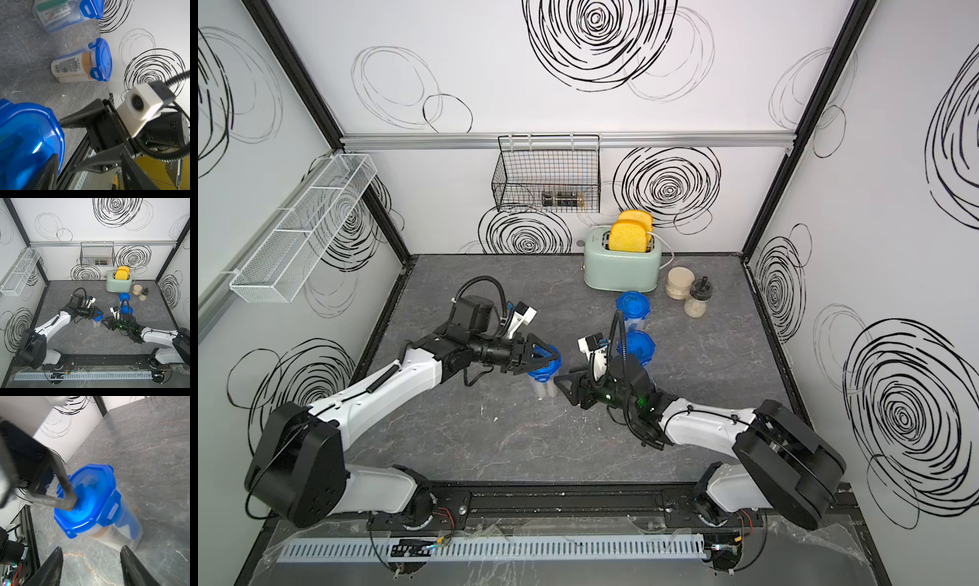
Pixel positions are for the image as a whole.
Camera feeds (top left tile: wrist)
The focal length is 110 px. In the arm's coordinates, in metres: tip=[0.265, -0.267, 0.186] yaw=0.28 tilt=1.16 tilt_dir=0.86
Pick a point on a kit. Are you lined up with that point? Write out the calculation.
Kit: at (68, 65)
Going straight down, the gripper lands at: (60, 148)
Error right in the image ≈ 0.111 m
Error up in the image ≈ 0.127 m
Image right, in the arm's axes = (cos(yaw), sin(yaw)) = (cos(0.28), sin(0.28)) = (0.961, 0.276)
Image up, in the arm's axes = (-sin(yaw), cos(yaw)) = (-0.276, 0.961)
Move = error right · image right + error up · image up = 0.111 · (0.961, 0.276) + 0.127 · (-0.276, 0.961) = (0.072, 0.153) m
Target = tip + move = (0.265, -0.267) + (0.072, 0.153) = (0.337, -0.114) m
Distance to move = √(0.072² + 0.153²) = 0.169 m
Lined up (within 0.02 m)? 0.169 ≥ 0.02, so no
